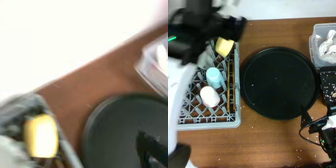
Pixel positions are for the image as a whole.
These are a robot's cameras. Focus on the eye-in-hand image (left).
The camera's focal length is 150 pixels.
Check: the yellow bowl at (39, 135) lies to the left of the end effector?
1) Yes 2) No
1
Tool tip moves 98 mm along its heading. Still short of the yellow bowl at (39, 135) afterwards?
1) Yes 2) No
1
